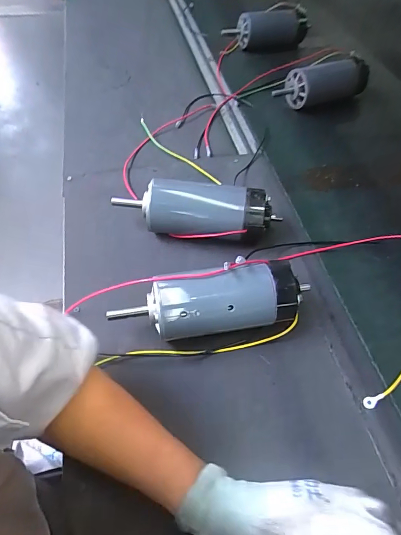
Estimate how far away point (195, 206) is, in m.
0.48
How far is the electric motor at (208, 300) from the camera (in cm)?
42.9
